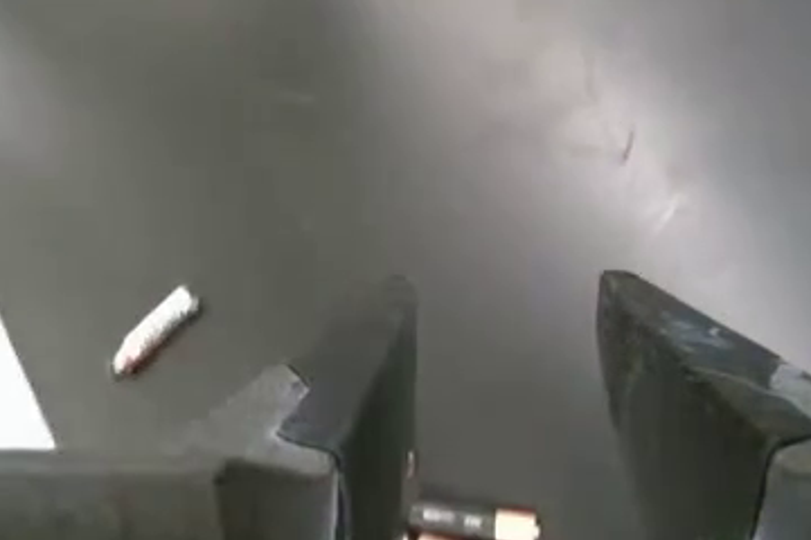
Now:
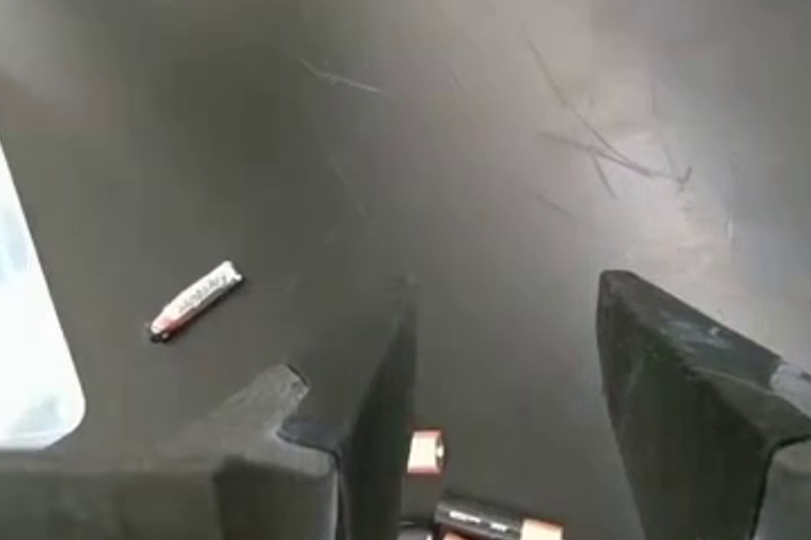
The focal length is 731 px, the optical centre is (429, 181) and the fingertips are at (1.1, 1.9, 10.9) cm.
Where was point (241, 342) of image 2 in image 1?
[208, 370]
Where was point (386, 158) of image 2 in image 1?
[336, 165]
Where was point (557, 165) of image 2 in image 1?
[510, 155]
